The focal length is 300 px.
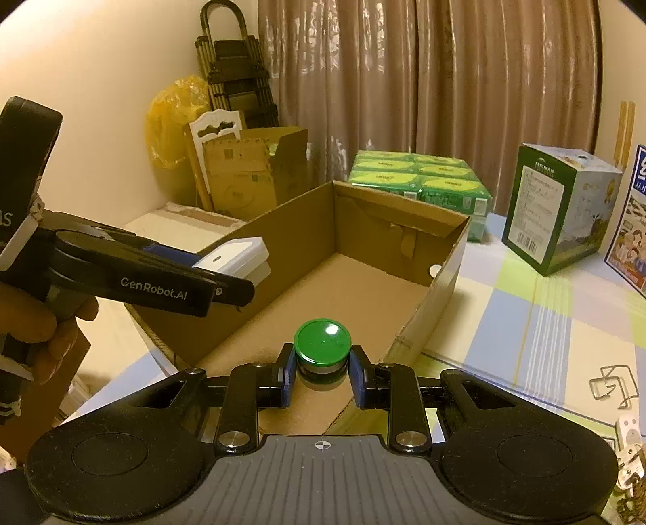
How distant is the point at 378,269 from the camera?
0.468 m

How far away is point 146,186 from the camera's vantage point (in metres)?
1.371

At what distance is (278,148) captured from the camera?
1054 mm

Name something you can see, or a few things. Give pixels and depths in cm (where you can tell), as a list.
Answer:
- checked tablecloth (545, 315): 36.3 cm
- wire clip (611, 385)
- night light (236, 255): 21.3 cm
- green cap (322, 343): 12.3 cm

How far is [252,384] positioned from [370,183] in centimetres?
48.0

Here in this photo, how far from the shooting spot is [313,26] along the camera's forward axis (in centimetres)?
125.0

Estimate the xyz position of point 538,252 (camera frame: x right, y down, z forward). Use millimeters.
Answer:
(379, -47, 430)

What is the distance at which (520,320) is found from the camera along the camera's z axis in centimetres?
36.3

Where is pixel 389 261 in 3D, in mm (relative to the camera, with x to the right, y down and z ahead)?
(101, -28, 447)

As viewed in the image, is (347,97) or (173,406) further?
(347,97)

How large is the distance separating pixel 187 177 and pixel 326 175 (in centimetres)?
83.9

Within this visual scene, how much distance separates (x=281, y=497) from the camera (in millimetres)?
42

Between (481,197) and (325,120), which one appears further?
(325,120)

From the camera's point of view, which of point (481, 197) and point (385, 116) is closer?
point (481, 197)

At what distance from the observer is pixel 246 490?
43mm

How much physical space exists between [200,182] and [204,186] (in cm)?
3.1

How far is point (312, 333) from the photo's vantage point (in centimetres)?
12.7

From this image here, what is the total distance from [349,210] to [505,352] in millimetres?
300
